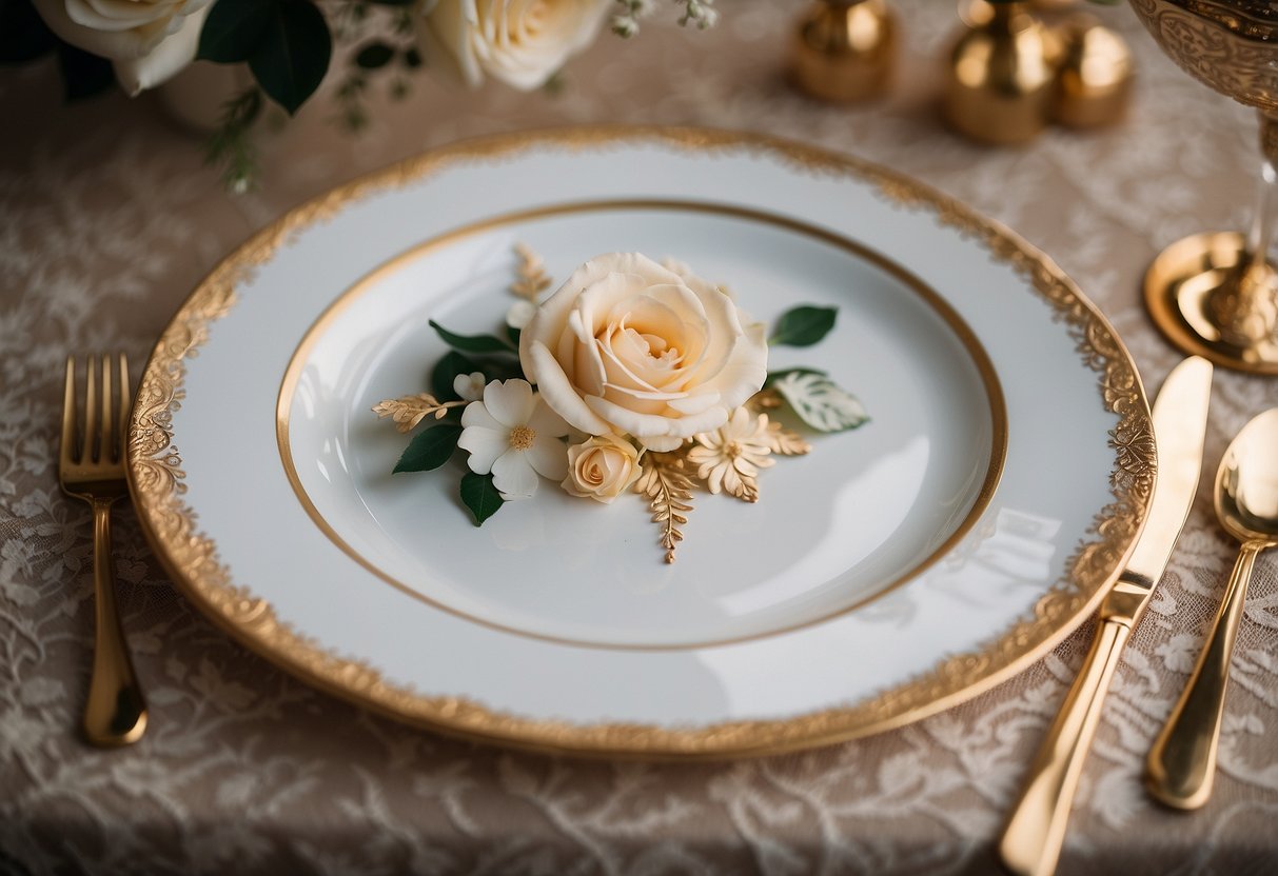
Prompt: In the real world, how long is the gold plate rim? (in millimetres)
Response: Taking its longest dimension, the gold plate rim measures about 269 mm.

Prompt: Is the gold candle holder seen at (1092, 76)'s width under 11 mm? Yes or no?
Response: No.

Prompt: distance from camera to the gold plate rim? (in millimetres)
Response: The gold plate rim lies at roughly 429 mm from the camera.

